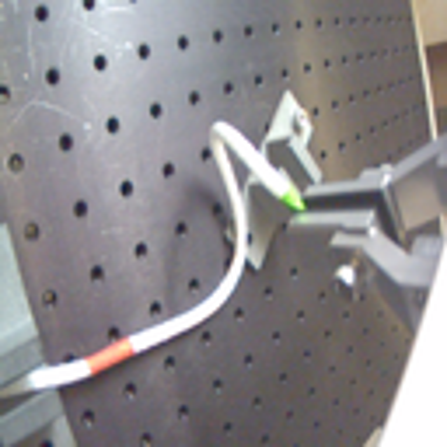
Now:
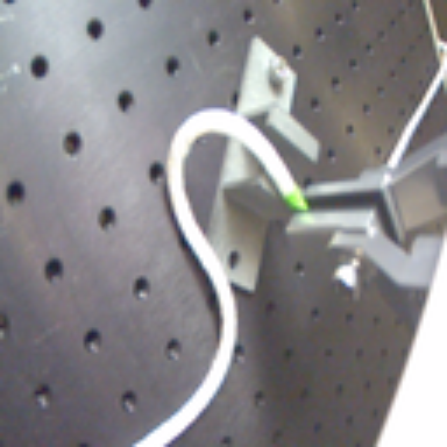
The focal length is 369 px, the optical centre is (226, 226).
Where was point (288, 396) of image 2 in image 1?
[270, 371]
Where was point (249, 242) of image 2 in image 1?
[261, 232]
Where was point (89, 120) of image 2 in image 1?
[169, 100]
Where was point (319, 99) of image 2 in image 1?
[327, 153]
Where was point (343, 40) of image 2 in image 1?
[353, 116]
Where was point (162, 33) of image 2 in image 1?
[225, 64]
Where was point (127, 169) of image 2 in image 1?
[188, 144]
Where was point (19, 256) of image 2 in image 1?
[106, 168]
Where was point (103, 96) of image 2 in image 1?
[181, 89]
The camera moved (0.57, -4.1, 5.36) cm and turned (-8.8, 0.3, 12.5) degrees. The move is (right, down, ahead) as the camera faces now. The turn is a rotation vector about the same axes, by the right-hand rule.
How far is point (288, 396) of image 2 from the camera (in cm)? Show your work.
In image 1: (270, 371)
Lens distortion: too large to triangulate
Estimated depth ≈ 18.8 cm
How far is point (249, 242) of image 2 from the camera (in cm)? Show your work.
In image 1: (261, 232)
Lens distortion: small
Without the rotation = (261, 232) rotated by (8.8, -0.3, -12.5) degrees = (254, 168)
Disparity in y = 168 − 242 = -74 px
Pixels from centre = 168 − 226 = -58 px
Depth = (focal length × move down − pixels from centre × move ahead) / disparity = (369 × (-4.1) − (-58) × 5.36) / (-74) = (-1512.9 − (-310.88)) / (-74) = -1202.02 / (-74) = 16.2 cm
